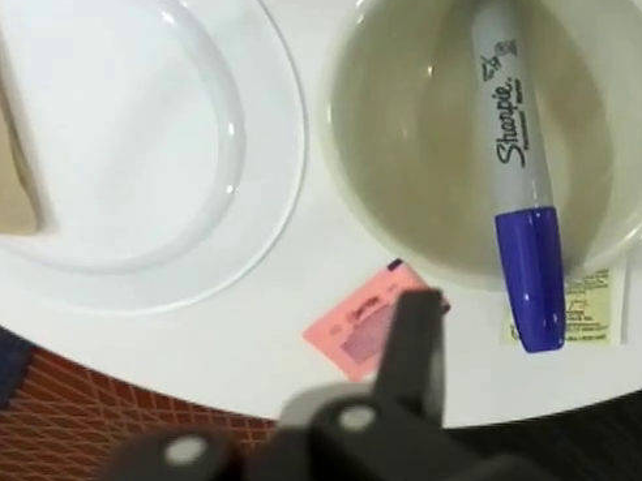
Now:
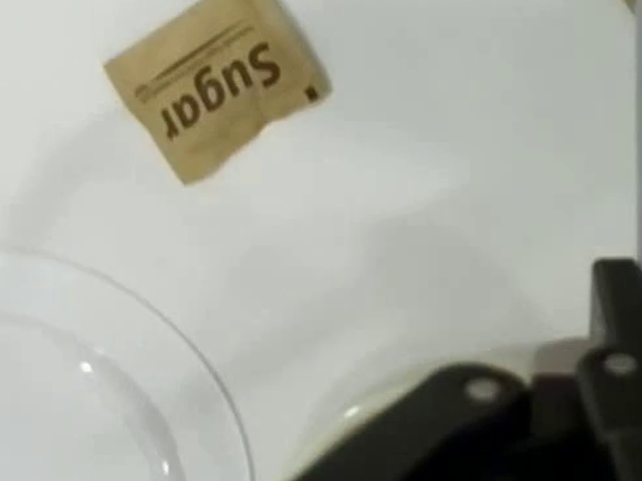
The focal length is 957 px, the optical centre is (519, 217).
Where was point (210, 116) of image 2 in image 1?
out of view
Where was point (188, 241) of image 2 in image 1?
out of view
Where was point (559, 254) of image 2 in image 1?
out of view
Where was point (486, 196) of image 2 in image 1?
out of view
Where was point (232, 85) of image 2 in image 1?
out of view
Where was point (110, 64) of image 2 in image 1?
out of view
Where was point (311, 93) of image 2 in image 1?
out of view
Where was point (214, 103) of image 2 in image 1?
out of view
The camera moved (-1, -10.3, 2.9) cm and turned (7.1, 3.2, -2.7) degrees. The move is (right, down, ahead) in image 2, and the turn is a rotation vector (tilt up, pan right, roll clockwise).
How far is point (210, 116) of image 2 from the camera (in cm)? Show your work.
Same point in image 1: out of view, so can't triangulate
Depth ≈ 32.7 cm
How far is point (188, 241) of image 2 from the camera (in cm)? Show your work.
Same point in image 1: out of view, so can't triangulate
Depth ≈ 34.0 cm
